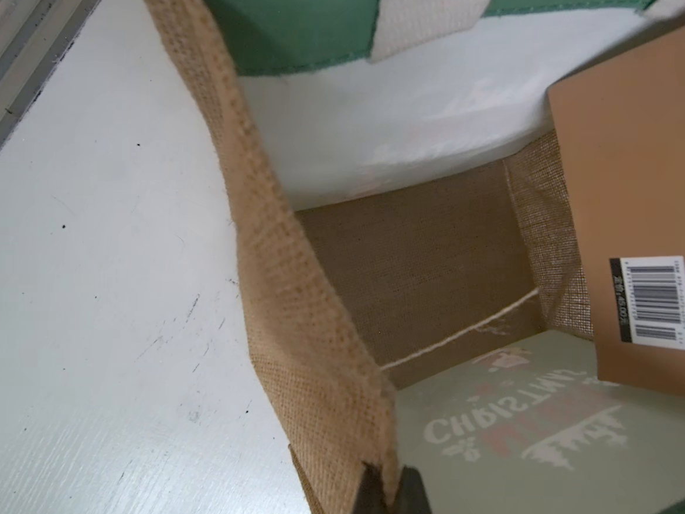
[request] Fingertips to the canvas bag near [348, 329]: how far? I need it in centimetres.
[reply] I estimate 4.1 cm.
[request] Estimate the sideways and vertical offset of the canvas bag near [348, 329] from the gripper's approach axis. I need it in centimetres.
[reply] It's 0.9 cm left and 3.9 cm up.
